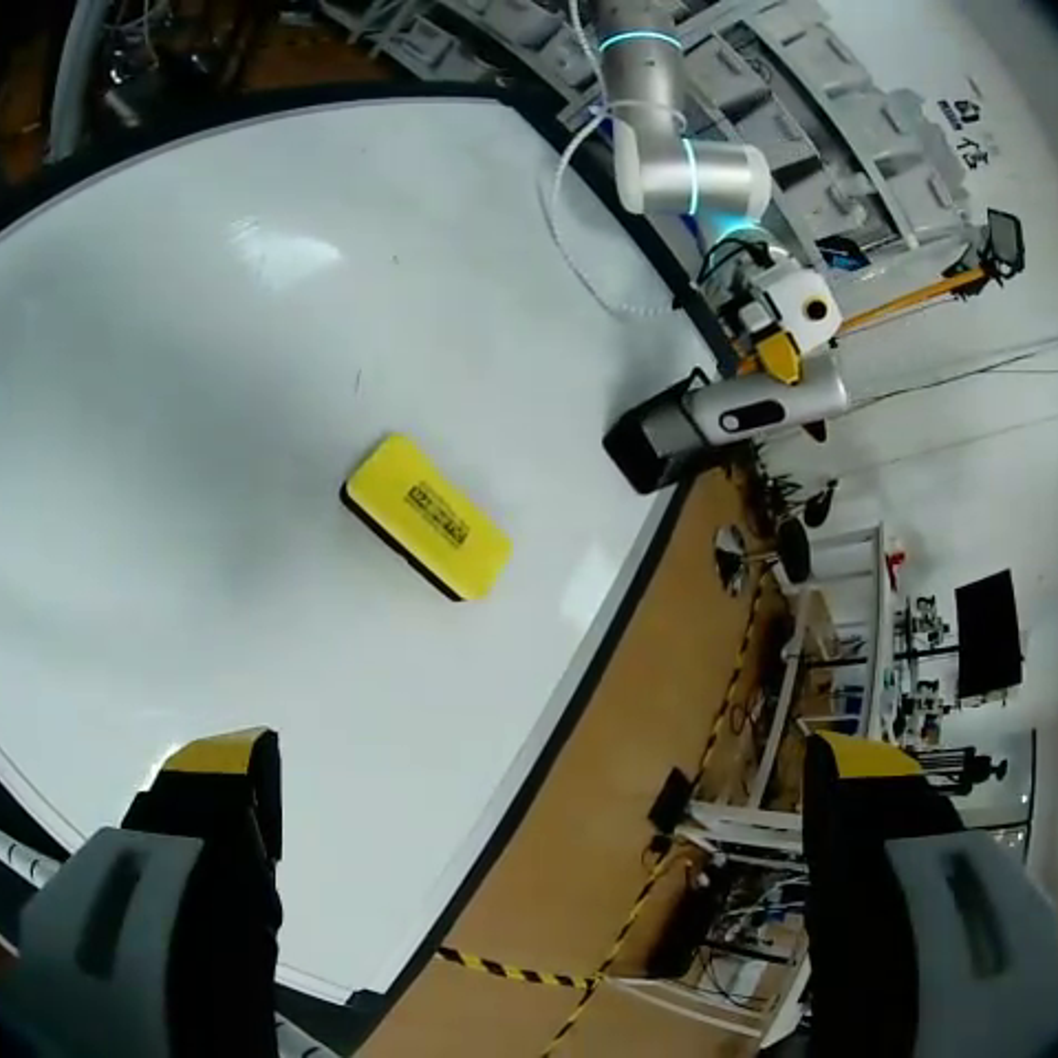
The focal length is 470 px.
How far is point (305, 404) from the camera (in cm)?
25.5
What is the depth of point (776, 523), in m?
2.610
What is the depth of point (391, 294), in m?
0.310
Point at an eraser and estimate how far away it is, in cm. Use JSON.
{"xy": [426, 519], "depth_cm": 27.0}
